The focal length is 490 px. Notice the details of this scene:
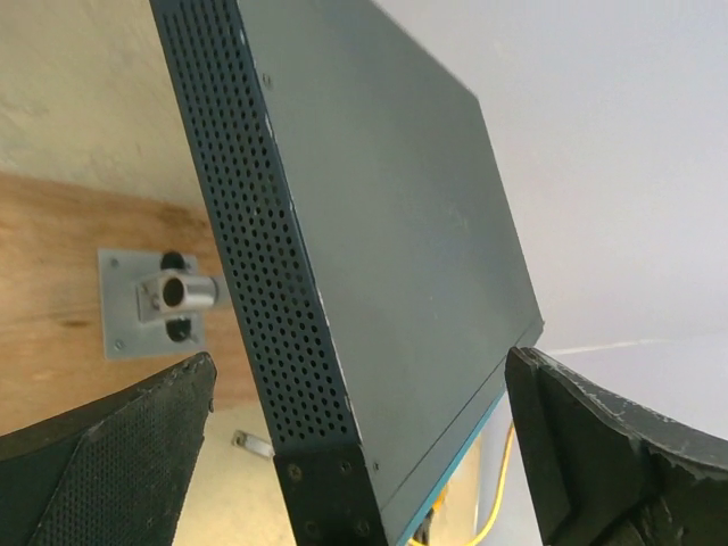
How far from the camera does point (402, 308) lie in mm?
248

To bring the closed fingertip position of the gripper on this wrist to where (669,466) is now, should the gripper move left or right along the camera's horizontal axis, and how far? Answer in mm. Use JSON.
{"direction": "right", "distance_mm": 42}

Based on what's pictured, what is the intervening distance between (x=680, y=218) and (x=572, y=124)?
252 mm

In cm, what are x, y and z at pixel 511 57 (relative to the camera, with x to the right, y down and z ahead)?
(18.2, -26.5, 59.1)

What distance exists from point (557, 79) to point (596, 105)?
65 millimetres

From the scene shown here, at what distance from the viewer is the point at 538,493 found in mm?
118

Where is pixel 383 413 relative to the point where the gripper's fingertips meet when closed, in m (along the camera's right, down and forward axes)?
(0.007, 0.033, 0.054)

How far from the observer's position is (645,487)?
71mm

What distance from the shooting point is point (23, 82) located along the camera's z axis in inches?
17.61

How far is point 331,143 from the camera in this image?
227mm

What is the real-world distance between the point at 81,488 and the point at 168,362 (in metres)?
0.428

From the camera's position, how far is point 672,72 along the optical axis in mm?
560

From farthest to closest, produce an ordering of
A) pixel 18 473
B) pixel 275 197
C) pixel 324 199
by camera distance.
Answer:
pixel 324 199 → pixel 275 197 → pixel 18 473

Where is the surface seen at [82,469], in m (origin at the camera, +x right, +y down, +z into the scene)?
(-0.046, 0.032, 0.081)

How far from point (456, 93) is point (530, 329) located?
0.266 meters

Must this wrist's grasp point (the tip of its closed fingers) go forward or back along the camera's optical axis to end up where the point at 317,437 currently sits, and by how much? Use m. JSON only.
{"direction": "forward", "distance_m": 0.038}

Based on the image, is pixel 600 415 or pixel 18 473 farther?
pixel 600 415

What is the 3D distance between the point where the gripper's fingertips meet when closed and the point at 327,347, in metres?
0.037

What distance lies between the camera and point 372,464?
18.2cm

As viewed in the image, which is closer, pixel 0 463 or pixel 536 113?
pixel 0 463

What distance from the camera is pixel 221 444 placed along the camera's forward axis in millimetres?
520

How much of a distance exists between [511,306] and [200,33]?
0.366m

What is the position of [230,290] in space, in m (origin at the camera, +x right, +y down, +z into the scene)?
(-0.053, 0.007, 0.198)

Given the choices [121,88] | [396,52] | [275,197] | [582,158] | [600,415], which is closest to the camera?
[600,415]

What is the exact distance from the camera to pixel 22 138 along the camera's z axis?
0.436 meters

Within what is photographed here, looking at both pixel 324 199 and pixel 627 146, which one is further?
pixel 627 146

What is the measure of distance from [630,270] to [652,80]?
367 millimetres
